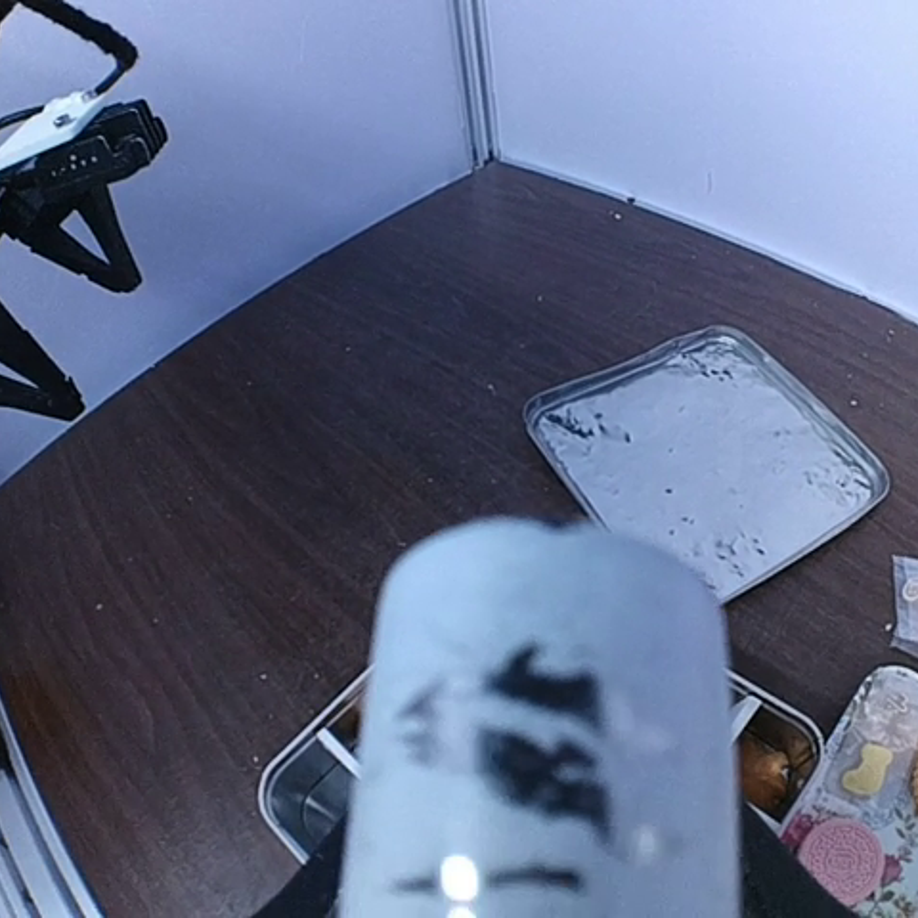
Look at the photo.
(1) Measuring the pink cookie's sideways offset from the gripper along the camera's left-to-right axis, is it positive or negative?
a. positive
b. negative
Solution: a
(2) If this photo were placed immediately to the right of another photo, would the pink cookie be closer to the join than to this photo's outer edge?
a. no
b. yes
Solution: a
